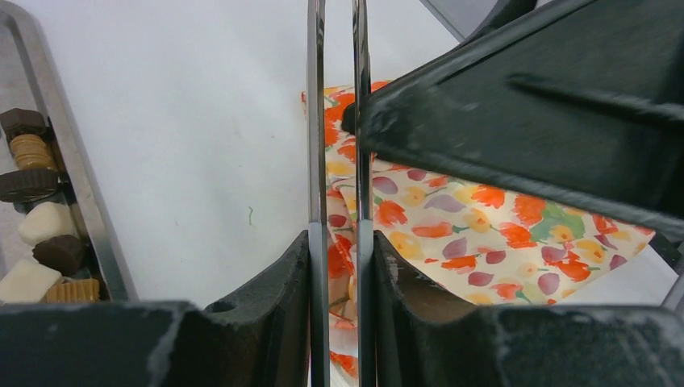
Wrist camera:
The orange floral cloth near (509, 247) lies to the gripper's right.
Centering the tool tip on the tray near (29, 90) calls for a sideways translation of 11 inches to the left.
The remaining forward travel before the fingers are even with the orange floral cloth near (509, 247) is 3 inches.
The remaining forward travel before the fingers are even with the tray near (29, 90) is 7 inches.
